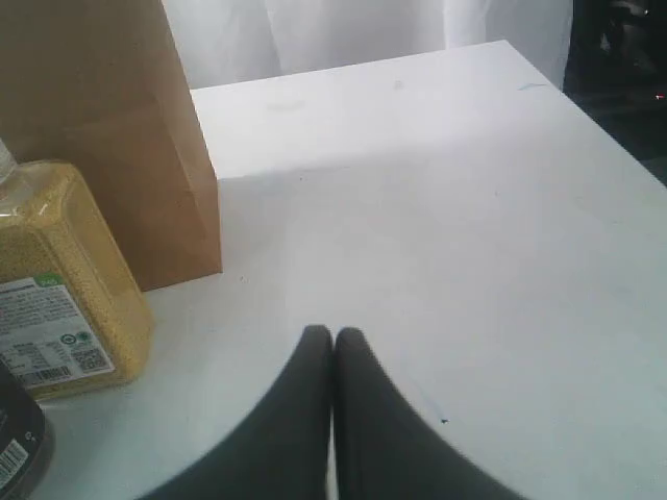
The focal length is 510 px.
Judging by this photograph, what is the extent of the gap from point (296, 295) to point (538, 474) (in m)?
0.185

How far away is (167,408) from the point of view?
30.4cm

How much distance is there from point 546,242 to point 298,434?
1.098ft

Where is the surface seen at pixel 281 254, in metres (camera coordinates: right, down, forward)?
(-0.040, 0.020, 0.404)

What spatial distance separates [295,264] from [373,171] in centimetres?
14.0

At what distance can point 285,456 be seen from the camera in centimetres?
6.7

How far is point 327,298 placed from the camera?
35.7 cm

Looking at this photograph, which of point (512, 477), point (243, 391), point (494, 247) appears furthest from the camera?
point (494, 247)

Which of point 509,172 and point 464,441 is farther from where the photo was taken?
point 509,172

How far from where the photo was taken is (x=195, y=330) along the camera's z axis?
35.2 centimetres

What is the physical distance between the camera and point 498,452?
25.4 cm

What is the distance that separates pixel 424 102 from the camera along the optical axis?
1.929ft

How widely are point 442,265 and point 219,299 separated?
0.534 ft

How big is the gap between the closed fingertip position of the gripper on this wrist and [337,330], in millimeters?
215

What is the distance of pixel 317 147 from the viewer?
539mm

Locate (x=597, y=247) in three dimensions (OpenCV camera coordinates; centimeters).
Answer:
(18.2, 1.3, 35.6)

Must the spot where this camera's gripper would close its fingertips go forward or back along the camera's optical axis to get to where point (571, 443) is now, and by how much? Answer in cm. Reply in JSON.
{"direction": "forward", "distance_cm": 13.1}

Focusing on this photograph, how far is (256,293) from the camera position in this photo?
37.3 cm

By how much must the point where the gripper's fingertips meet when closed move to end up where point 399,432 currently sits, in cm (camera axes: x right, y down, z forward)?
(1.0, -0.2, -4.5)

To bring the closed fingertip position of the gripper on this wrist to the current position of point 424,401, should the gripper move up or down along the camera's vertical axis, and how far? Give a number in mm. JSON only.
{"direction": "down", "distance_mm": 63}

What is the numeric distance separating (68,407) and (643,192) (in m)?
0.428

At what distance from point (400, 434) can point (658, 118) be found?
1.829 m

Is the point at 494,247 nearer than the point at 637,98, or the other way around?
the point at 494,247

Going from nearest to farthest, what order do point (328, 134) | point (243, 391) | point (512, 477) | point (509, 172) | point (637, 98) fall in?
point (512, 477) < point (243, 391) < point (509, 172) < point (328, 134) < point (637, 98)

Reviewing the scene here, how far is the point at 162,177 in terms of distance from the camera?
335 millimetres

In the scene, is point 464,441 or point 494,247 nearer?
point 464,441

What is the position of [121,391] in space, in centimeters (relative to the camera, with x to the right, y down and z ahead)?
(-13.1, 10.1, 32.0)
